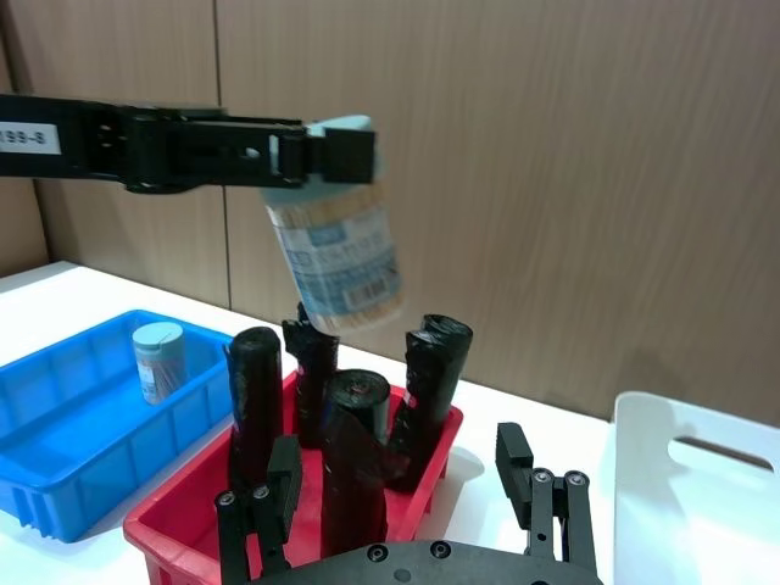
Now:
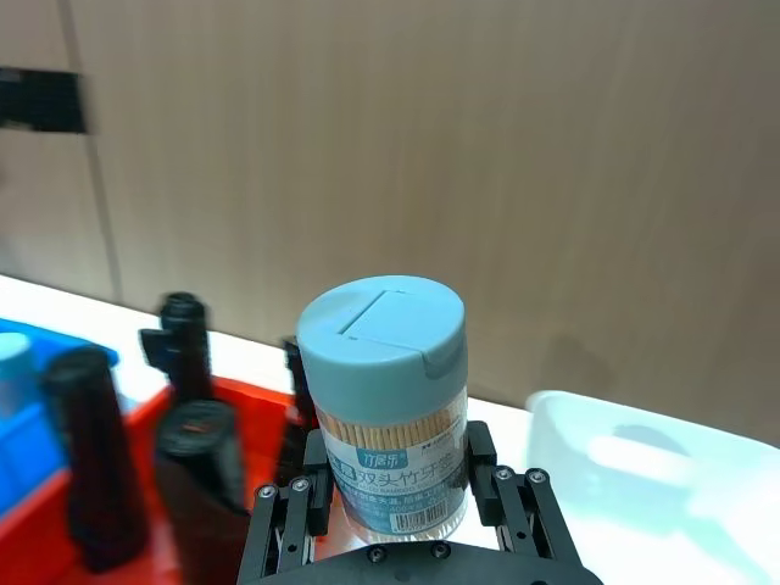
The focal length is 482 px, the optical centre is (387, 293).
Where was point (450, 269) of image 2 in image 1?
[536, 284]
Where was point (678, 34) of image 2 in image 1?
[756, 78]
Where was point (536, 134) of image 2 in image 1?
[621, 165]
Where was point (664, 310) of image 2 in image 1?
[742, 325]
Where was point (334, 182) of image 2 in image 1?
[434, 204]
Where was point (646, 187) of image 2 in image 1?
[724, 211]
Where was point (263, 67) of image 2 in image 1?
[379, 107]
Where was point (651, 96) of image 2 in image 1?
[730, 132]
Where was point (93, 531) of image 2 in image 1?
[249, 480]
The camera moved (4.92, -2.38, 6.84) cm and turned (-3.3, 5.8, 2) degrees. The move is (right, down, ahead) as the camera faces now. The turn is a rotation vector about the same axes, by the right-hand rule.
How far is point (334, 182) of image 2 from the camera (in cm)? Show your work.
Match in image 1: (434, 204)
Lens distortion: small
With the camera's turn undone = (434, 204) rotated by (3.3, -5.8, -2) degrees = (382, 175)
Shift in x = 382 − 334 = 48 px
Pixels from centre = 382 − 387 = -5 px
Depth = (focal length × move right − pixels from centre × move ahead) / shift = (482 × 4.92 − (-5) × 6.84) / 48 = (2371.44 − (-34.2)) / 48 = 2405.64 / 48 = 50.1 cm
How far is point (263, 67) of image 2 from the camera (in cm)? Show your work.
Match in image 1: (379, 107)
Lens distortion: small
With the camera's turn undone = (379, 107) rotated by (3.3, -5.8, -2) degrees = (322, 74)
Shift in x = 322 − 263 = 59 px
Pixels from centre = 322 − 387 = -65 px
Depth = (focal length × move right − pixels from centre × move ahead) / shift = (482 × 4.92 − (-65) × 6.84) / 59 = (2371.44 − (-444.6)) / 59 = 2816.04 / 59 = 47.7 cm
